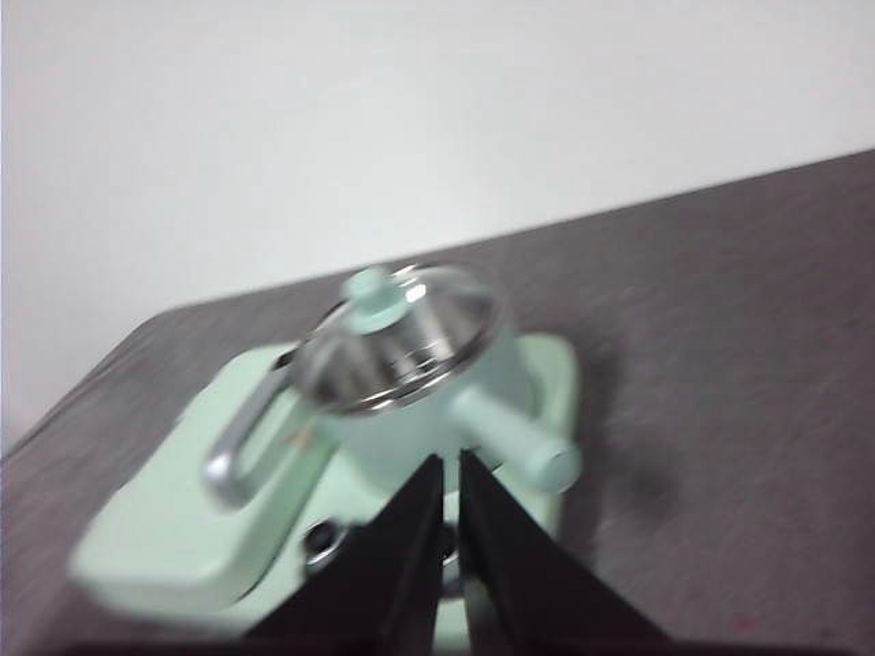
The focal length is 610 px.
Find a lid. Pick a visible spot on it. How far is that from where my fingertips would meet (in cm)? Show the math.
Where the fingertips would meet: at (453, 474), depth ≈ 12.3 cm
Lid: at (408, 327), depth ≈ 41.7 cm
Ahead = object depth − fingertip depth = 41.7 − 12.3 = 29.4 cm
Right of the fingertips ≈ -2.8 cm
Down from the fingertips ≈ -2.9 cm
Total distance = √(ahead² + right² + down²) = √(29.4² + (-2.8)² + (-2.9)²) = 29.7 cm
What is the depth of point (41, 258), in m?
1.080
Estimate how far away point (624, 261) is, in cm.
65.3
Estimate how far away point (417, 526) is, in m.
0.091
